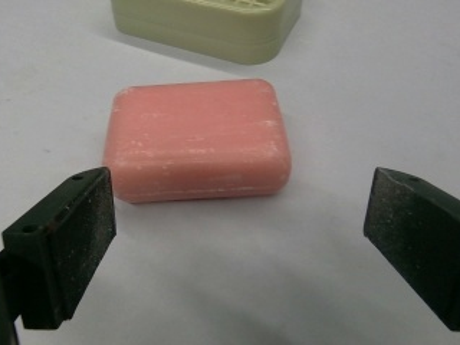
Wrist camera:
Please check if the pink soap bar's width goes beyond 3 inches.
no

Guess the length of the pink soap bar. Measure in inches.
My estimate is 2.9 inches.

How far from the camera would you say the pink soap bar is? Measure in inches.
It's 5.0 inches away.

